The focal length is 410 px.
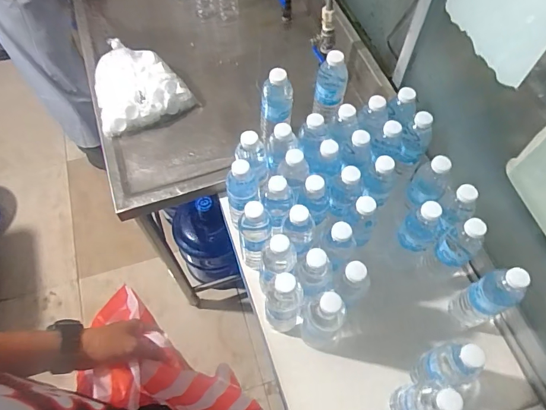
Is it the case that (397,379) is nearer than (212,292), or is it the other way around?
(397,379)

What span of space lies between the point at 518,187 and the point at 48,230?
176.7cm

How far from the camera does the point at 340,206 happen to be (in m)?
0.767

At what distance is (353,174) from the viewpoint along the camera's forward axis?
70.7 centimetres

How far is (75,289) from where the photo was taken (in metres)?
1.708

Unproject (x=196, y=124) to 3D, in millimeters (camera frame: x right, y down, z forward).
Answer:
(-180, -189, 977)

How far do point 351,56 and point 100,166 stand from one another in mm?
1400

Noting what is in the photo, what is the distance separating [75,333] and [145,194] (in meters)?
0.352

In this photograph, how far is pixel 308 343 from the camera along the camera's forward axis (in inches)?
30.72

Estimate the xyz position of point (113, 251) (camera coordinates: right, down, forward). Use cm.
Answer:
(-78.1, 22.4, 202.5)

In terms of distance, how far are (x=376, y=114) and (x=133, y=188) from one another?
0.533 meters

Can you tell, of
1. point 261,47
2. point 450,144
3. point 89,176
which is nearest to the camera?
point 450,144

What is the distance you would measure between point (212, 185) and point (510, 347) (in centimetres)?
65.9

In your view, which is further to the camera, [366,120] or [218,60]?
[218,60]

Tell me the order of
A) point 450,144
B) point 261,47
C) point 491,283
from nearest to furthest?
point 491,283 < point 450,144 < point 261,47

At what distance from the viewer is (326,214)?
30.60 inches

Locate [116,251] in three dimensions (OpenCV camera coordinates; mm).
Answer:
(-765, 225, 2029)

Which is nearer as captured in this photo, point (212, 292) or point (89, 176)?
point (212, 292)

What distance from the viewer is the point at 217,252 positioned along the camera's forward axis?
1.414 m

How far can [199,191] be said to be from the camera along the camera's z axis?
0.886 meters

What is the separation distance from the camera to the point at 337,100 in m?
0.862

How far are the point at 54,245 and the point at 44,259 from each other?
0.072 m

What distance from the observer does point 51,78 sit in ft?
4.954
